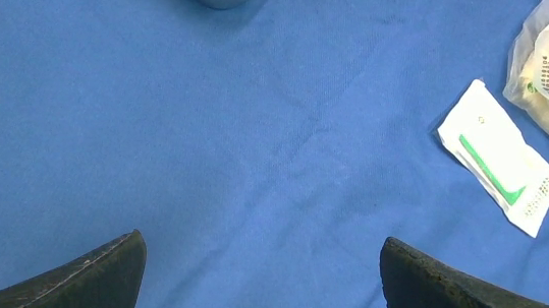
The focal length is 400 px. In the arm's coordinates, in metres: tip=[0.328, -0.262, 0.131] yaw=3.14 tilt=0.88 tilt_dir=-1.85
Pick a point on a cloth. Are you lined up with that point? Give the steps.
Cloth: at (257, 134)
Going straight down, the gripper lands at: (209, 219)
Error right in the image ≈ 0.031 m
Error up in the image ≈ 0.053 m
Image right, in the arm's axes = (cos(yaw), sin(yaw)) = (cos(3.14), sin(3.14)) = (-1.000, 0.002)
Image up, in the arm's axes = (-sin(yaw), cos(yaw)) = (-0.002, -1.000)
Move = error right · image right + error up · image up = 0.031 · (-1.000, 0.002) + 0.053 · (-0.002, -1.000) = (-0.031, -0.053) m
Target = tip + move = (0.328, -0.262) + (-0.031, -0.053) = (0.297, -0.315) m
Length of the move = √((-0.031)² + (-0.053)²) = 0.061 m
Lined up (within 0.02 m)? 0.061 ≥ 0.02, so no
